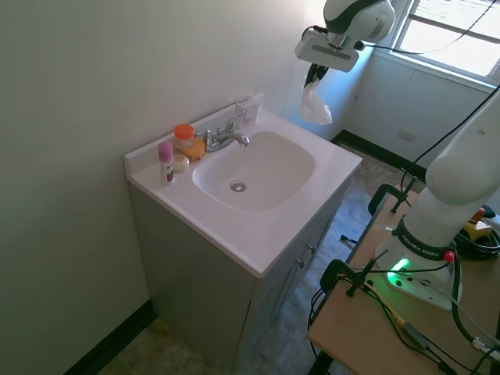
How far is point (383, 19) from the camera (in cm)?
74.4
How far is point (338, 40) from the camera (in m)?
0.86
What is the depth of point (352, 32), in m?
0.76
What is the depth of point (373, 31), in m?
0.76
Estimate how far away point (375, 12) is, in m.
0.73
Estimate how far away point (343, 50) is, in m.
0.91
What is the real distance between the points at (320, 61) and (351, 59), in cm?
9.8
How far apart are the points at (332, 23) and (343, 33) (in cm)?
4.4
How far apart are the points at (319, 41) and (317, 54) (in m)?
0.04
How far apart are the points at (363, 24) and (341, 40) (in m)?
0.13
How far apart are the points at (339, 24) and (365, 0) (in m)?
0.08
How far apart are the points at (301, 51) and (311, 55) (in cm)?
3.6
